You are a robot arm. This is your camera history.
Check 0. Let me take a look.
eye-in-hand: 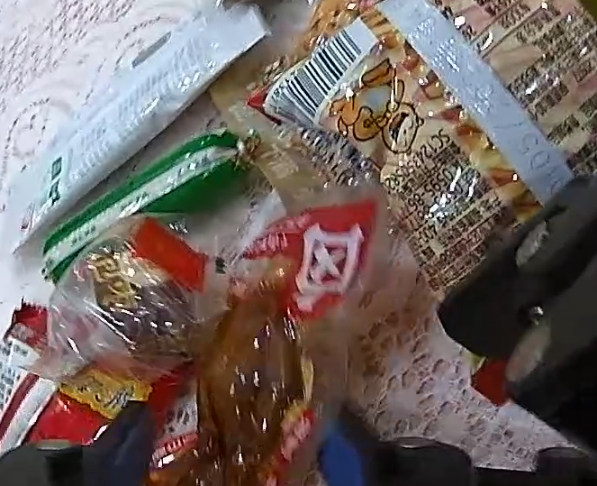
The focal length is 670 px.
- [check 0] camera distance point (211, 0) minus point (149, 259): 6.3 centimeters
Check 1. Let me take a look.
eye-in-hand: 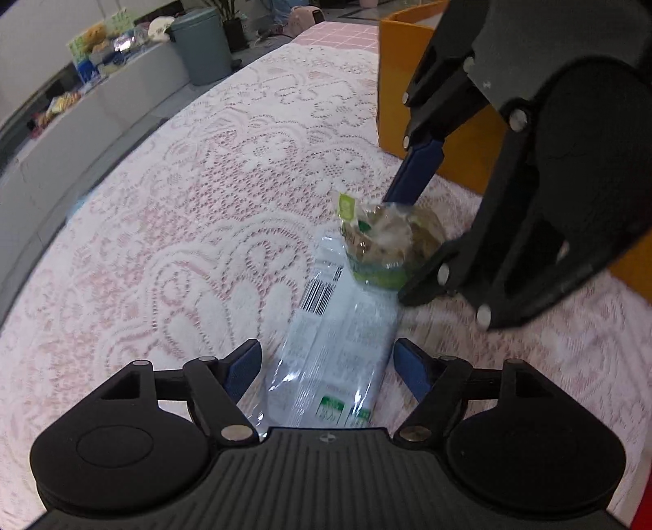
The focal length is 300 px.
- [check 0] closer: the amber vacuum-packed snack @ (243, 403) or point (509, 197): point (509, 197)
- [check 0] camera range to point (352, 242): 14.6 centimeters
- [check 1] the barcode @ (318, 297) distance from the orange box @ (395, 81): 15.2 centimeters
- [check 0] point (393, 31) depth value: 13.5 centimeters
